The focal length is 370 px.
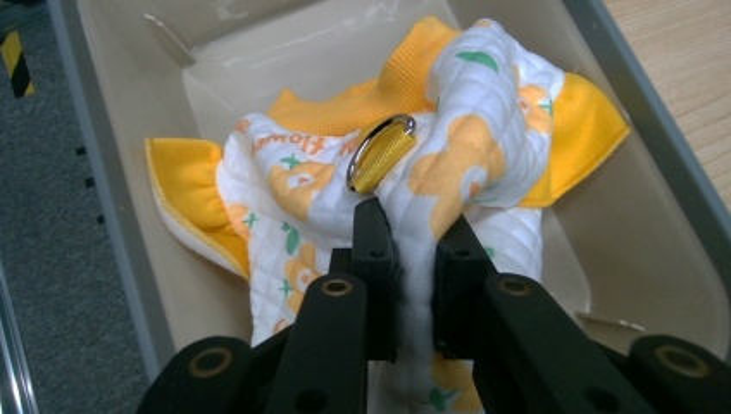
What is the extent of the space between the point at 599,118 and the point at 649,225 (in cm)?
5.0

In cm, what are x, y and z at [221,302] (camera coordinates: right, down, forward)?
(-6.4, 4.4, 16.8)

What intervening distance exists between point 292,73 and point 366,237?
17.4cm

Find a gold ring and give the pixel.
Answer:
(381,152)

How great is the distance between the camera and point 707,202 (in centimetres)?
12.1

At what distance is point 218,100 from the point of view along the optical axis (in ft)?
0.740

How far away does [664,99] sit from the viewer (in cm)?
21.9

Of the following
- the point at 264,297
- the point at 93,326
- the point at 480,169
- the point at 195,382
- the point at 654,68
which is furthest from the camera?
the point at 93,326

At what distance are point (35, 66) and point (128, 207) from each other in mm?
1099

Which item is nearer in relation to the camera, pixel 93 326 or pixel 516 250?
pixel 516 250

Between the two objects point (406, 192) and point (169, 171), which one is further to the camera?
point (169, 171)

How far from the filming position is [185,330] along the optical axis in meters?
0.138

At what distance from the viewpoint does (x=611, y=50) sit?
0.441ft

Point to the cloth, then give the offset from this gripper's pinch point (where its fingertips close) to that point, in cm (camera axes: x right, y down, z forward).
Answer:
(449, 163), offset (0.9, -1.7, -2.6)

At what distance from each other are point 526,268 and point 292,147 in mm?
96

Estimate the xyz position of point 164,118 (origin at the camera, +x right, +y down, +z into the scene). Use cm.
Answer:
(-10.0, -4.4, 18.6)

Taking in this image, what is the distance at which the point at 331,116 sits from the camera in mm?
168

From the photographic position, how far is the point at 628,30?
0.227m

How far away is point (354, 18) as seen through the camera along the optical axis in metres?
0.233
